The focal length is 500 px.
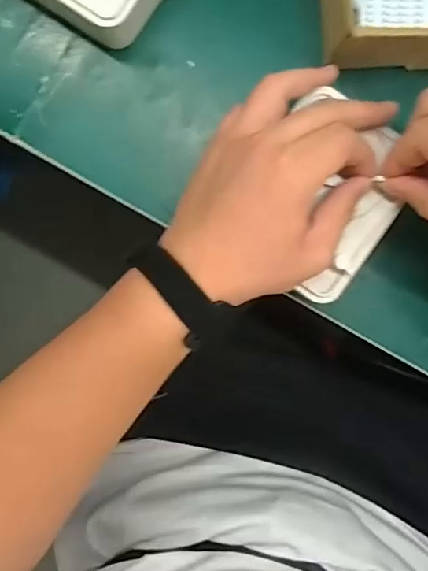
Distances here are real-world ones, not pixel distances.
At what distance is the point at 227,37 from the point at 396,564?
0.401m

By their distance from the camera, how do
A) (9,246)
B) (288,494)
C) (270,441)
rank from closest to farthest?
(288,494) < (270,441) < (9,246)

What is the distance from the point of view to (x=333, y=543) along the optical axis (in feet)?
1.267

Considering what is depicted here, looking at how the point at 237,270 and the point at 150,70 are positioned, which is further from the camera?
the point at 150,70

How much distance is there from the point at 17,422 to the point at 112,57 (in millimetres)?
263

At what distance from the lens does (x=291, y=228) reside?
0.917ft

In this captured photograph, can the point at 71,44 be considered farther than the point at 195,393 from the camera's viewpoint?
No

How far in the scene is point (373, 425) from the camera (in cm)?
49.0

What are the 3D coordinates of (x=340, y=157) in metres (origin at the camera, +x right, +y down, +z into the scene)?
(0.072, -0.074, 0.284)

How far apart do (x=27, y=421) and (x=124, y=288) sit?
9.8 cm

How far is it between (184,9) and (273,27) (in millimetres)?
70

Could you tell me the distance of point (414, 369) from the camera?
1.292ft

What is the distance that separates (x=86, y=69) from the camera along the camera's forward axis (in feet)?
1.198

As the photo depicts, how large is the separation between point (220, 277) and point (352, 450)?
0.276 m

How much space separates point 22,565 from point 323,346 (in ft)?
0.986

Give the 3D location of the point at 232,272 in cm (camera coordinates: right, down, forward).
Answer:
(1.0, -0.9, 28.6)

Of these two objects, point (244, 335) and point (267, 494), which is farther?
point (244, 335)

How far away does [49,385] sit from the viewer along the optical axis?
0.310 m

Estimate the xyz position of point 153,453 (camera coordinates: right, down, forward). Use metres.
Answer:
(-0.056, 0.148, 0.482)

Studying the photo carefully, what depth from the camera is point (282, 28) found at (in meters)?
0.368

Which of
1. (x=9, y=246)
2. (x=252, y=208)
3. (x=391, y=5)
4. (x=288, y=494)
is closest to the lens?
(x=252, y=208)

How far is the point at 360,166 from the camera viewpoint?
31.3 cm

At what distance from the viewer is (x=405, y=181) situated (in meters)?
0.313
